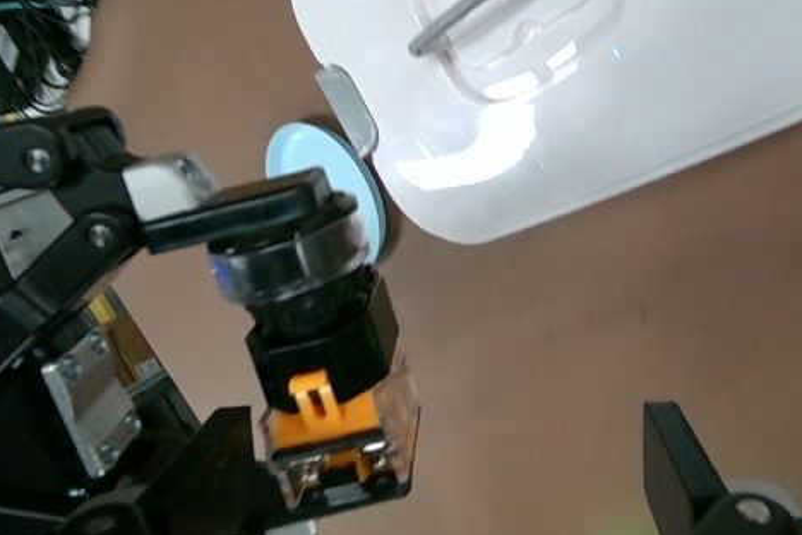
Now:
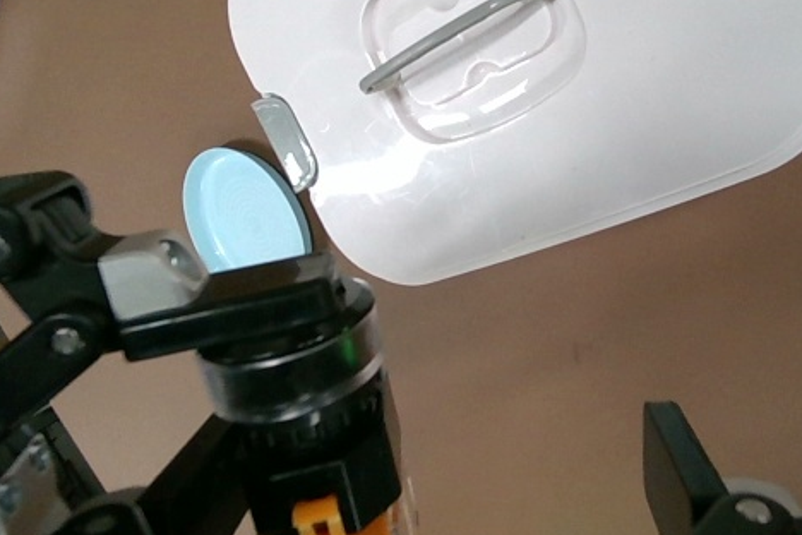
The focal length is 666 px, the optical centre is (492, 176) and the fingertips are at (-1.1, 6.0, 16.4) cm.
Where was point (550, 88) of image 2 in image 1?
[593, 41]
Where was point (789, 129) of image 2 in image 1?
out of view
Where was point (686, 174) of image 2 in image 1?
[730, 120]
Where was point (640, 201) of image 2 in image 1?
[685, 150]
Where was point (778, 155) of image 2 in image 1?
out of view
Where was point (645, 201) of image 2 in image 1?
[690, 150]
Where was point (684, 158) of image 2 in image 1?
[727, 104]
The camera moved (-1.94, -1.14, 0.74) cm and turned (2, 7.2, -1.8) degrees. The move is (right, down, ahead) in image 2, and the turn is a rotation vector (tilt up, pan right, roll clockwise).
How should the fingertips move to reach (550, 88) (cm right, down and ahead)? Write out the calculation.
In image 1: (593, 41)
Lens distortion: small
Corrected for the turn = (593, 41) rotated by (-2, -7.2, 1.8) degrees = (512, 68)
Disparity in x = 512 - 550 = -38 px
Pixels from centre = 512 - 492 = 20 px
Depth = (focal length * move right - pixels from centre * move ahead) / disparity = (666 * (-1.94) - 20 * 0.74) / (-38) = (-1292.04 - 14.8) / (-38) = -1306.84 / (-38) = 34.4 cm
Right of the camera = (x - centre x) * depth / focal length = (550 - 492) * 34.4 / 666 = 3.0 cm
Down from the camera = (y - centre y) * depth / focal length = (88 - 176) * 34.4 / 666 = -4.5 cm
From the fingertips = (right, down, depth) - fingertips = (3.0, -4.5, 34.4) - (-1.1, 6.0, 16.4) = (4.1, -10.5, 18.0) cm
Would the fingertips close on that exact spot? no
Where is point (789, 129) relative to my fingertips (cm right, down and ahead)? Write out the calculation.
In image 1: out of view, so can't triangulate
Depth: about 28.7 cm
Right of the camera = (x - centre x) * depth / focal length = (789 - 492) * 28.7 / 666 = 12.8 cm
Down from the camera = (y - centre y) * depth / focal length = (129 - 176) * 28.7 / 666 = -2.0 cm
From the fingertips = (right, down, depth) - fingertips = (12.8, -2.0, 28.7) - (-1.1, 6.0, 16.4) = (13.9, -8.0, 12.3) cm
Would the fingertips close on that exact spot? no
